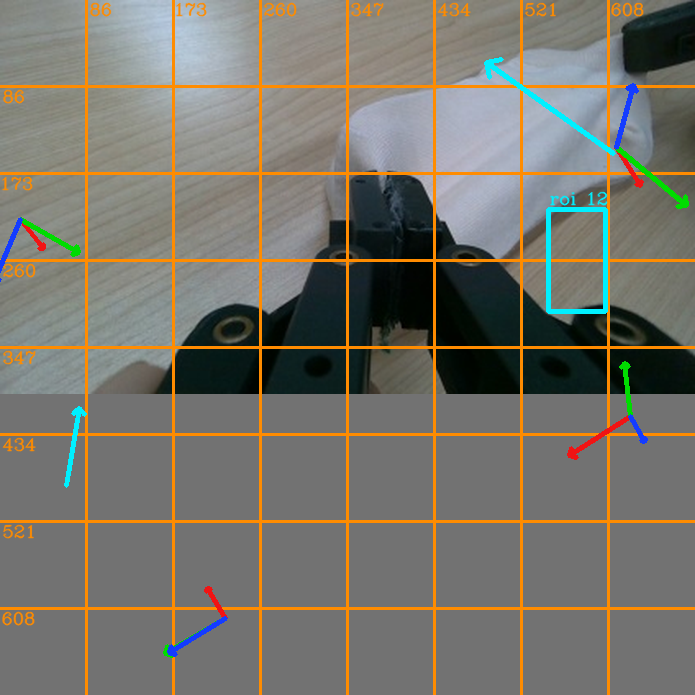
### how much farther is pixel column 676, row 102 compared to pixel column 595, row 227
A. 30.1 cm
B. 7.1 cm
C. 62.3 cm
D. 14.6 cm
B. 7.1 cm

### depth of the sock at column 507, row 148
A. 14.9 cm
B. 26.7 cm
A. 14.9 cm

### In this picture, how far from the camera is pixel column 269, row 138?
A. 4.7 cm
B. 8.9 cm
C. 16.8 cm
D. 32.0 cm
C. 16.8 cm

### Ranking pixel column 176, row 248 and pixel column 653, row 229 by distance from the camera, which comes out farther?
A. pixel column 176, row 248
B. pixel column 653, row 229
B. pixel column 653, row 229

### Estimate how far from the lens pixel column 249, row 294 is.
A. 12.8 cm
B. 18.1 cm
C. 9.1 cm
A. 12.8 cm

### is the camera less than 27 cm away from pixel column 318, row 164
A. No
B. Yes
B. Yes

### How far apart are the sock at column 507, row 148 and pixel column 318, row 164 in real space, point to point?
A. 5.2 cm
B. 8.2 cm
B. 8.2 cm

